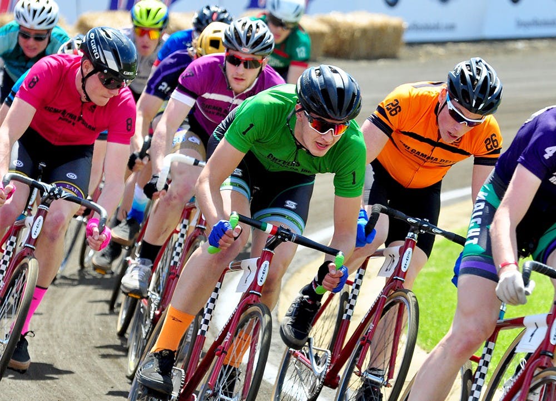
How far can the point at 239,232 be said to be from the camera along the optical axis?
952cm

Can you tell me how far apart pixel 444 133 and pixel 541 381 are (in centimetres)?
358

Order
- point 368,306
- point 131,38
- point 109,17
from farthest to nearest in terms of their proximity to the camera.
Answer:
point 109,17, point 131,38, point 368,306

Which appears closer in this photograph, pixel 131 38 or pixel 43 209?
pixel 43 209

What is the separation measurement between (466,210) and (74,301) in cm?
835

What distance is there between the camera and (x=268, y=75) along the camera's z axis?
13766mm

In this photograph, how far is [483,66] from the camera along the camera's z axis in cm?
1111

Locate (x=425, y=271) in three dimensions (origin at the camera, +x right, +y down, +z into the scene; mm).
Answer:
(1475, 708, 17734)

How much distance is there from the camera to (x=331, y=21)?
42.4m

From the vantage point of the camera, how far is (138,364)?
38.0 ft

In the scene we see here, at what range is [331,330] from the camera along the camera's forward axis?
44.2ft

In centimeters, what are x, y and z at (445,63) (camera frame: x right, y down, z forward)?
(394, -325, 4187)

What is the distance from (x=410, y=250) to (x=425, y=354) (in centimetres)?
249

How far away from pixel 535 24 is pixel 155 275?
131 feet

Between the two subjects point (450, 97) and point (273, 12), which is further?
point (273, 12)

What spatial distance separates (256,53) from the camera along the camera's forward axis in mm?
13047

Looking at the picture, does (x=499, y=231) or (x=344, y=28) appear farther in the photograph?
(x=344, y=28)

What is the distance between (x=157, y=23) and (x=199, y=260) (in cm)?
834

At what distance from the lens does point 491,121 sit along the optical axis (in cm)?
1190

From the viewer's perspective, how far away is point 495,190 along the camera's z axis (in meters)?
9.31

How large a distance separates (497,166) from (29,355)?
4.42 meters

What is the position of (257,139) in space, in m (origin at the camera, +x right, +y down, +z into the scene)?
(-0.12, -0.35, 10.22)

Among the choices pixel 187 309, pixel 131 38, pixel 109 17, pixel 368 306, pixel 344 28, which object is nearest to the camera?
pixel 187 309
